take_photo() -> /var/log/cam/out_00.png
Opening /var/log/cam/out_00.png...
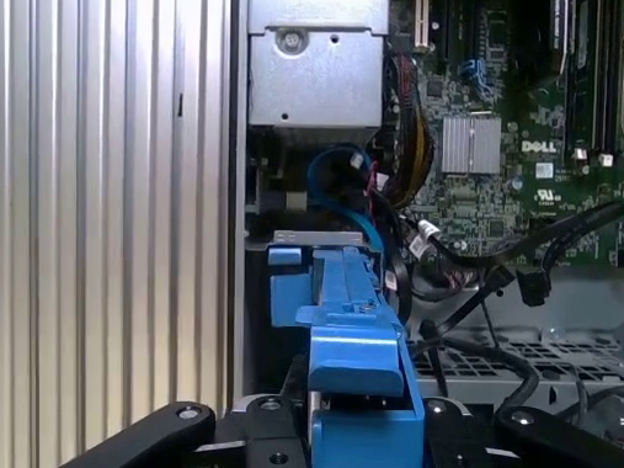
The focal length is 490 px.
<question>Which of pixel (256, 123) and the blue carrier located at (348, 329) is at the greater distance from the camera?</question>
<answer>pixel (256, 123)</answer>
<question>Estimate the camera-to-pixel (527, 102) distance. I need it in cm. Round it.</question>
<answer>about 37 cm</answer>
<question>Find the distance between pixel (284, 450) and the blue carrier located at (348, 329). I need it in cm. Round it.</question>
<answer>about 4 cm</answer>
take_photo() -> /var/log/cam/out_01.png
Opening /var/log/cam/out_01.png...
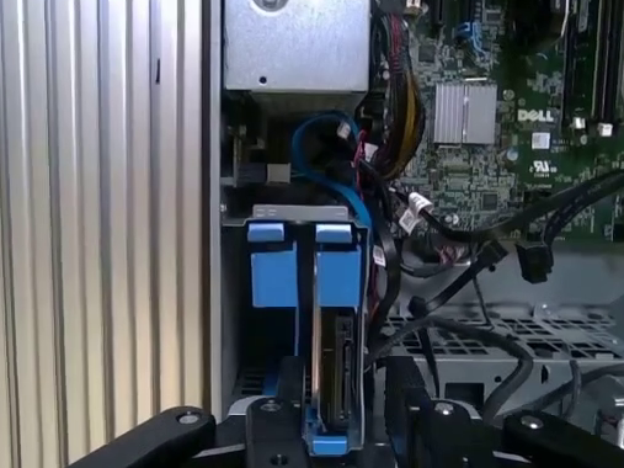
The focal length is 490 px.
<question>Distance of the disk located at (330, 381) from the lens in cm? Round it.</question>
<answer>about 24 cm</answer>
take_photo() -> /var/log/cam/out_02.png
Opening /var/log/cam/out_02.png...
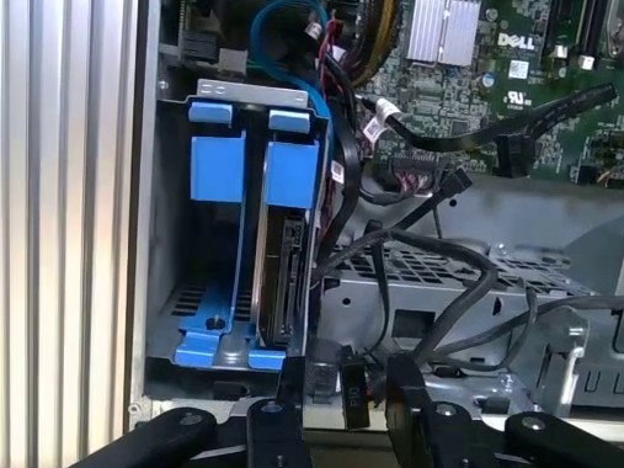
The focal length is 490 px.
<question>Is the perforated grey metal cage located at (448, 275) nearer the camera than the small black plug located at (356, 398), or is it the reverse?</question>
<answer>the small black plug</answer>
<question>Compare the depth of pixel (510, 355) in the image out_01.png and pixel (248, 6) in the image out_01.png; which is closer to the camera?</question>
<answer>pixel (248, 6) in the image out_01.png</answer>
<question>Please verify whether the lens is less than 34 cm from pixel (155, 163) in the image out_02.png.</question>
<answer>yes</answer>
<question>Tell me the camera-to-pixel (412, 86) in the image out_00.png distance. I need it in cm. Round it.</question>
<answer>about 30 cm</answer>
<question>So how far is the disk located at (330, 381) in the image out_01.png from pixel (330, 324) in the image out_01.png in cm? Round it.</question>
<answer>about 3 cm</answer>
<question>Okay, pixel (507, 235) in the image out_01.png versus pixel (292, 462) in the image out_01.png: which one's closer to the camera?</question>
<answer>pixel (292, 462) in the image out_01.png</answer>
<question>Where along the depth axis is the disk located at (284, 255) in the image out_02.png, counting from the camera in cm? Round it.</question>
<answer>about 21 cm</answer>
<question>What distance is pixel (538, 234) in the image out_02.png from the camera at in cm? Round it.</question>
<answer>about 38 cm</answer>
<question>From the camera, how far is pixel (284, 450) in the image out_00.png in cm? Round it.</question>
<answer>about 10 cm</answer>
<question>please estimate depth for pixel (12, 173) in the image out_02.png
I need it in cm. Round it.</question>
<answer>about 34 cm</answer>
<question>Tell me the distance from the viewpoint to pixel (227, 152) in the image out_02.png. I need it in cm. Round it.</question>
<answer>about 20 cm</answer>
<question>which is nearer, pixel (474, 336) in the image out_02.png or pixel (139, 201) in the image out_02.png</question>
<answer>pixel (139, 201) in the image out_02.png</answer>
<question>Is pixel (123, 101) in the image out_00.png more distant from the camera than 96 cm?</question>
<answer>no</answer>
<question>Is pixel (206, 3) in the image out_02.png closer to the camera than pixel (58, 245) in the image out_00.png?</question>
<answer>yes</answer>
